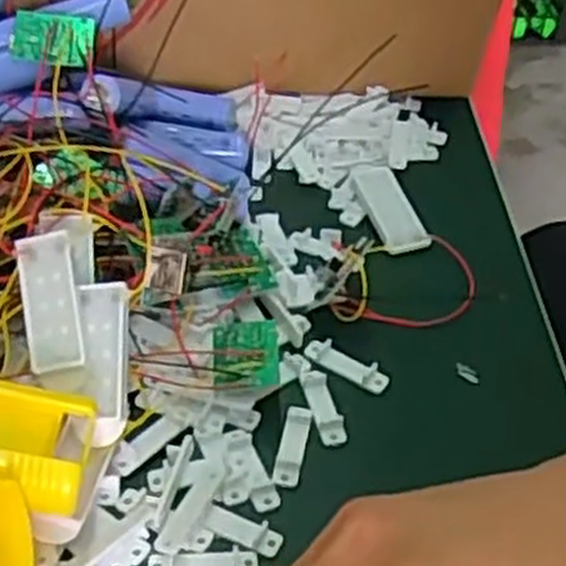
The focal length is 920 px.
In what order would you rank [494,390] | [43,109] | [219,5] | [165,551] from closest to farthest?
[165,551]
[494,390]
[43,109]
[219,5]

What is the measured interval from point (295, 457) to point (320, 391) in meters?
0.034

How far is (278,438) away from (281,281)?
0.079 meters

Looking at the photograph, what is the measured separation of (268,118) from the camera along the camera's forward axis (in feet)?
1.607

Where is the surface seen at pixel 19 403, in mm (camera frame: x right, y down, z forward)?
(-85, 39, 294)

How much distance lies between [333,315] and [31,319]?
0.418ft

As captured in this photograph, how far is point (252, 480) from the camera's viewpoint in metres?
0.333

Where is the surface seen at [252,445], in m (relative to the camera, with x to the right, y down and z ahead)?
(-0.011, 0.061, 0.341)

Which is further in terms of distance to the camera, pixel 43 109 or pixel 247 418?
pixel 43 109

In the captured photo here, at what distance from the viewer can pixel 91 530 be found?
0.311 metres

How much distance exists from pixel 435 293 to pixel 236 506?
0.143 meters

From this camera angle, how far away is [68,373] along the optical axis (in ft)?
1.055

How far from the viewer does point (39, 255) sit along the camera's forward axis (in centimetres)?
33.4

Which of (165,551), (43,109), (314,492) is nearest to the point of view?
(165,551)

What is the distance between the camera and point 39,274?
332mm

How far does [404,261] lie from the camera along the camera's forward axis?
430 millimetres

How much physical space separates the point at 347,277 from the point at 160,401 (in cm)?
10.1

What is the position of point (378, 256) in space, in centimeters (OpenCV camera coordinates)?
(4.5, -1.2, 43.0)

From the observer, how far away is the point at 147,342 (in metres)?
0.367

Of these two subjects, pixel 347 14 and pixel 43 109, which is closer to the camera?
pixel 43 109

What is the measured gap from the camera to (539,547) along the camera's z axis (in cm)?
23.6

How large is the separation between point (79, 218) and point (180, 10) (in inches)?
6.33
